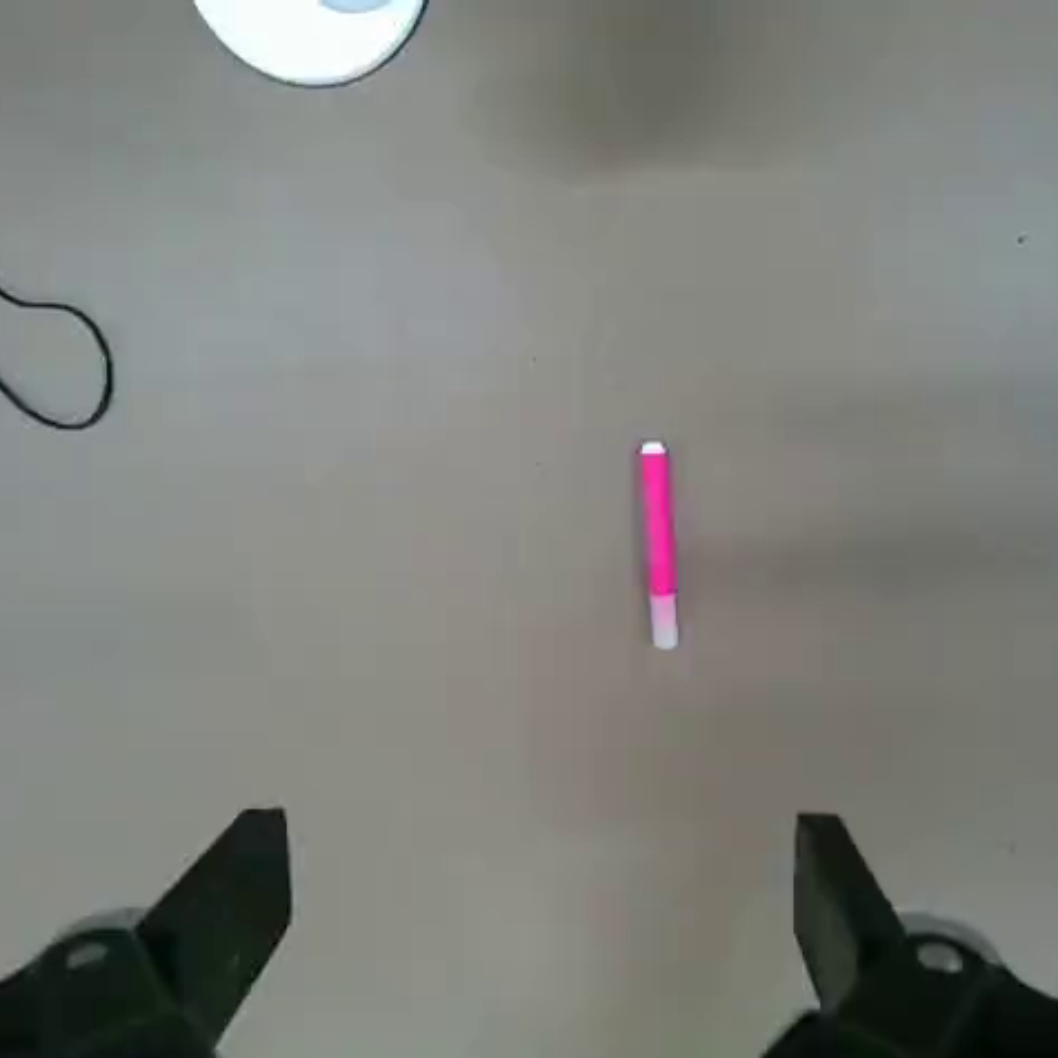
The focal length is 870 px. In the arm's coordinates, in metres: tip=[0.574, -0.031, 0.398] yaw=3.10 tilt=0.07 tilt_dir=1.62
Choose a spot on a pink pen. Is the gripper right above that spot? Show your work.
Pink pen: at (656, 545)
Going straight down, the gripper lands at: (587, 504)
Offset right in the picture ≈ 0.044 m
Offset up in the picture ≈ -0.025 m
Picture right, in the arm's axes = (cos(yaw), sin(yaw)) = (cos(3.10), sin(3.10)) = (-0.999, 0.042)
Picture up, in the arm's axes = (-sin(yaw), cos(yaw)) = (-0.042, -0.999)
Move = offset right · picture right + offset up · picture up = 0.044 · (-0.999, 0.042) + (-0.025) · (-0.042, -0.999) = (-0.043, 0.027) m
Target = tip + move = (0.574, -0.031) + (-0.043, 0.027) = (0.531, -0.004) m
Length of the move = √((-0.043)² + 0.027²) = 0.051 m
Lined up (within 0.02 m)? 0.051 ≥ 0.02, so no
